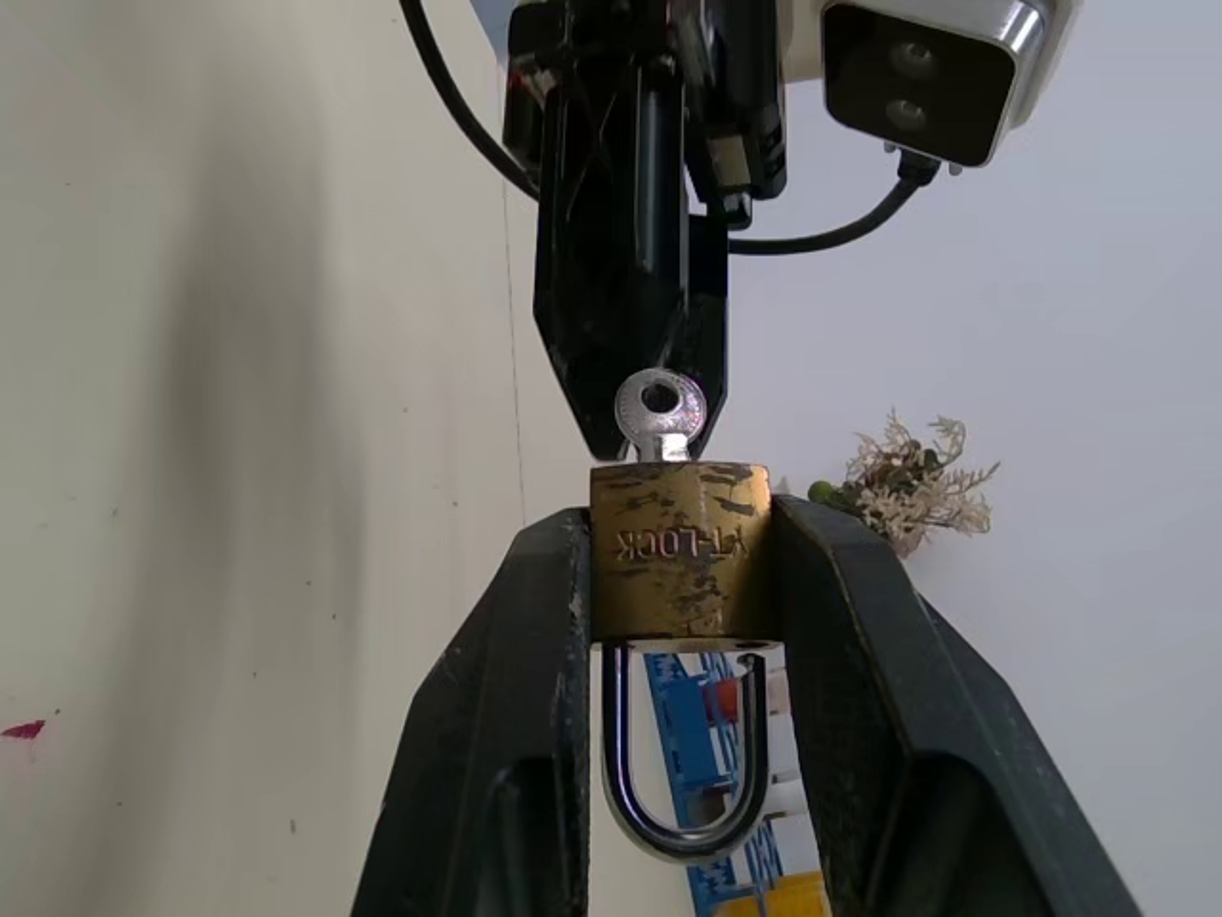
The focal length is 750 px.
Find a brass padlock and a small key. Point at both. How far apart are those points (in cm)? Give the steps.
Brass padlock: at (680, 526), depth: about 9.4 cm
Small key: at (659, 402), depth: about 11.1 cm
Offset across the image: about 1.7 cm
Depth offset = 11.1 - 9.4 = 1.7 cm
Distance = sqrt(offset across the image^2 + depth offset^2) = sqrt(1.7^2 + 1.7^2) = 2.4 cm
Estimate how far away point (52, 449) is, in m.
0.149
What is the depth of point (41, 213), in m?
0.162
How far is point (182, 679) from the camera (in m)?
0.165
